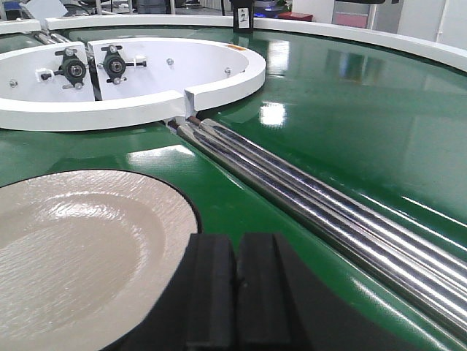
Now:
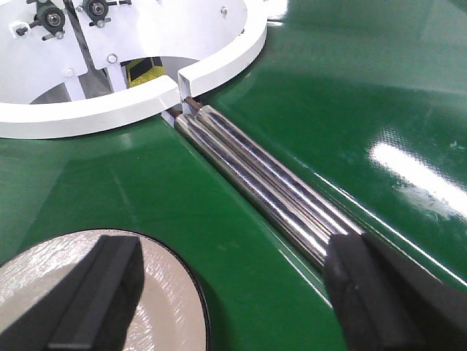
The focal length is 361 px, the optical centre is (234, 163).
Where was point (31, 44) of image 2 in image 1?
[51, 90]
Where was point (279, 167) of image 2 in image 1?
[274, 158]
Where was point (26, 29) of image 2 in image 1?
[50, 75]
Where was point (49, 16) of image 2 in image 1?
[72, 67]
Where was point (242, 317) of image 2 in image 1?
hidden
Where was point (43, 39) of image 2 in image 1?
[63, 87]
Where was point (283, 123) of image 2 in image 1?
[279, 132]
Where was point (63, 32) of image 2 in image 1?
[82, 84]
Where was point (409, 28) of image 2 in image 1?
[392, 81]
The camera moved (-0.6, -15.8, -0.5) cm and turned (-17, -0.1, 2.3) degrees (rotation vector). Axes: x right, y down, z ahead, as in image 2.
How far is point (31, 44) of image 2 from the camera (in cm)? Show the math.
In image 1: (51, 90)
Lens distortion: small
Without the rotation = (51, 90) rotated by (17, 0.1, -2.3) degrees = (26, -24)
Parallax in y = -24 − 44 = -68 px
Pixels from centre = -24 − 163 = -187 px
Depth = (focal length × move down − pixels from centre × move ahead) / parallax = (361 × (-15.8) − (-187) × (-0.5)) / (-68) = (-5703.8 − 93.5) / (-68) = -5797.3 / (-68) = 85.3 cm
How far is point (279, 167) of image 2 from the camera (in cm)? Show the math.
In image 1: (274, 158)
Lens distortion: small
Without the rotation = (274, 158) rotated by (17, 0.1, -2.3) degrees = (274, 45)
Parallax in y = 45 − 167 = -122 px
Pixels from centre = 45 − 163 = -118 px
Depth = (focal length × move down − pixels from centre × move ahead) / parallax = (361 × (-15.8) − (-118) × (-0.5)) / (-122) = (-5703.8 − 59) / (-122) = -5762.8 / (-122) = 47.2 cm
